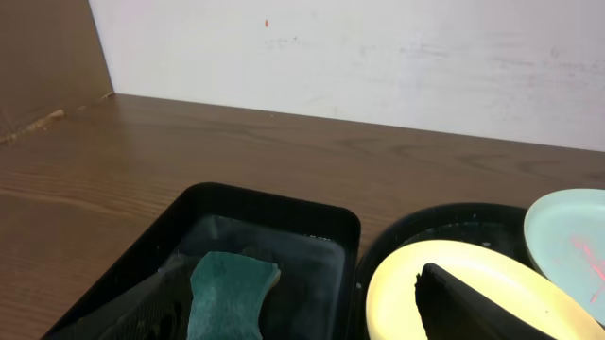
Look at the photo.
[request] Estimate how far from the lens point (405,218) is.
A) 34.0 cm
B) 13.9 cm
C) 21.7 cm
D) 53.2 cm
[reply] A)
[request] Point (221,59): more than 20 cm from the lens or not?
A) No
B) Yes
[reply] B)
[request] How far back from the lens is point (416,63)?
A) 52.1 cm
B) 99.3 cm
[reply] A)
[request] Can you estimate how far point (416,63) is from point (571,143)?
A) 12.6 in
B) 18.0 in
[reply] A)
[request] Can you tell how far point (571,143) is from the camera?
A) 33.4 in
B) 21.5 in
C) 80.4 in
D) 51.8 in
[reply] B)
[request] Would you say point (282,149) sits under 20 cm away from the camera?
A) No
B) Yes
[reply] A)
